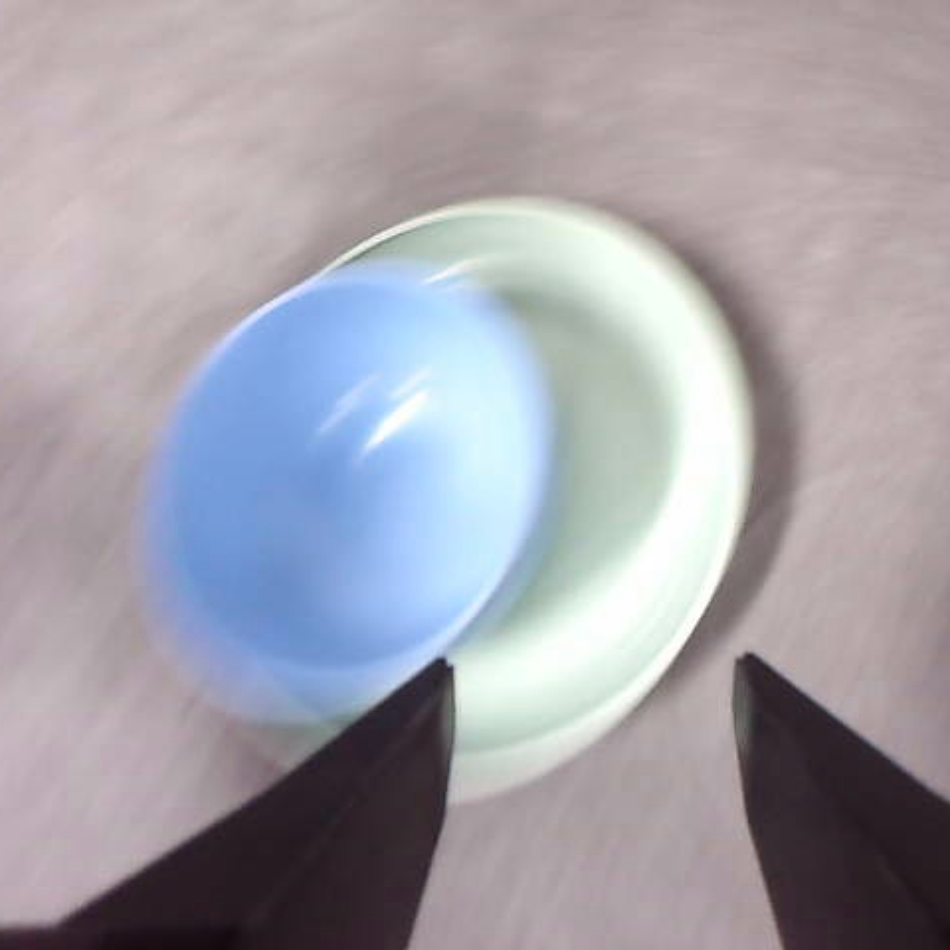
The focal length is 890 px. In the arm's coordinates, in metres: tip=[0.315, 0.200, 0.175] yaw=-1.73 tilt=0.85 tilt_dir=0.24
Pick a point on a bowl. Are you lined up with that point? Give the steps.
Bowl: at (345, 487)
Where the gripper would land if it went straight down: (800, 766)
Error right in the picture ≈ -0.147 m
Error up in the picture ≈ 0.095 m
Picture right, in the arm's axes = (cos(yaw), sin(yaw)) = (cos(-1.73), sin(-1.73)) = (-0.159, -0.987)
Picture up, in the arm's axes = (-sin(yaw), cos(yaw)) = (0.987, -0.159)
Move = error right × picture right + error up × picture up = -0.147 × (-0.159, -0.987) + 0.095 × (0.987, -0.159) = (0.117, 0.130) m
Goal = tip + move = (0.315, 0.200) + (0.117, 0.130) = (0.432, 0.330) m
Distance to move = √(0.117² + 0.130²) = 0.175 m
Lined up (within 0.02 m)? 0.175 ≥ 0.02, so no
